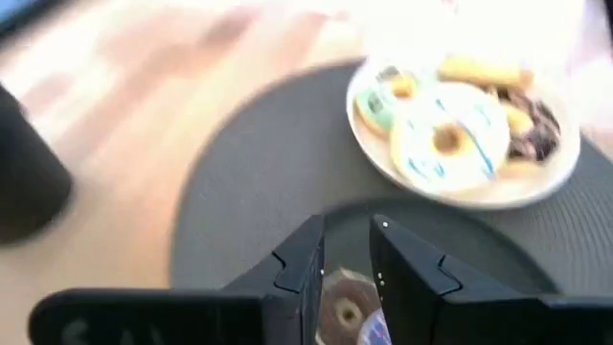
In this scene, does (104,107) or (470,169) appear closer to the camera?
(470,169)

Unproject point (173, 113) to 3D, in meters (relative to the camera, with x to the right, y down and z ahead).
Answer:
(-0.140, -0.065, 0.319)

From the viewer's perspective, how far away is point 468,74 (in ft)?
0.880

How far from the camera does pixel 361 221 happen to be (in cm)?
23.0

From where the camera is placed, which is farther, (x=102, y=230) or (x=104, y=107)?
(x=104, y=107)

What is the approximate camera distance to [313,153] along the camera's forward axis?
0.285 meters

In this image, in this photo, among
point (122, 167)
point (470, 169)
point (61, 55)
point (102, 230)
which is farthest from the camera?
point (61, 55)

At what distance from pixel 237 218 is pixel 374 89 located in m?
0.164

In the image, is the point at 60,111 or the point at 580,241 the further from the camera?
the point at 60,111

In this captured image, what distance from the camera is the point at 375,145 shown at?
27.0 cm

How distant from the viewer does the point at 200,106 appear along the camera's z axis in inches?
12.73

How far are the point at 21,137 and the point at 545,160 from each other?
1.275ft

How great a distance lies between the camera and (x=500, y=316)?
40 mm

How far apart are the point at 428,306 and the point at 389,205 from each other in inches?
6.82

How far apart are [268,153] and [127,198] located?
127mm

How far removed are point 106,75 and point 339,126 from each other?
0.276 metres

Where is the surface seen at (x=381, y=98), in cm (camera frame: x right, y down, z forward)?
(6.4, -6.9, 27.4)

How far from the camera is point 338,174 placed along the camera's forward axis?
0.272 meters

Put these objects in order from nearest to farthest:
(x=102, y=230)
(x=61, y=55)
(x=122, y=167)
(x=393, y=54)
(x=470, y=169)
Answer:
1. (x=470, y=169)
2. (x=102, y=230)
3. (x=122, y=167)
4. (x=393, y=54)
5. (x=61, y=55)

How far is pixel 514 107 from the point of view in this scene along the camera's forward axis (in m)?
0.260

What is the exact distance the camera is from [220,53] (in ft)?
1.219

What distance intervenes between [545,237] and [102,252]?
1.122 ft

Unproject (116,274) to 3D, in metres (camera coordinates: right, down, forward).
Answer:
(-0.144, 0.074, 0.230)
